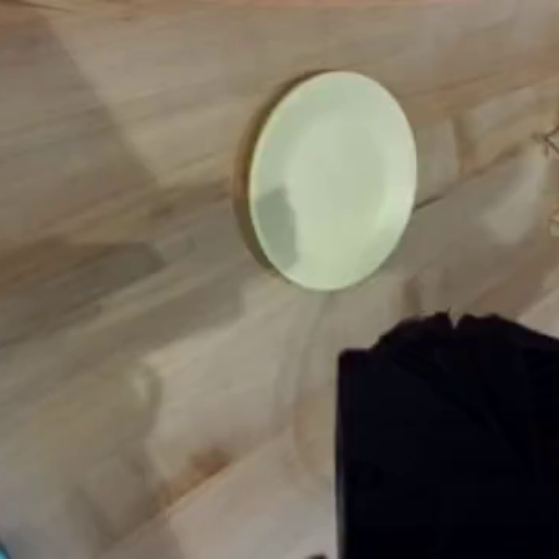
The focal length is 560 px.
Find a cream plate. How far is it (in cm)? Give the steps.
Position in the image: (331, 196)
Endpoints: (332, 72), (332, 289)
Apparent size = 289 − 72 = 217 px
Real size ≈ 11.6 cm
Depth = focal length × real size ÷ apparent size = 560 × 11.6 ÷ 217 = 29.9 cm
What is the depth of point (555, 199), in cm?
46.0
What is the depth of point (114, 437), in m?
0.265
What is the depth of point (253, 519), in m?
0.336
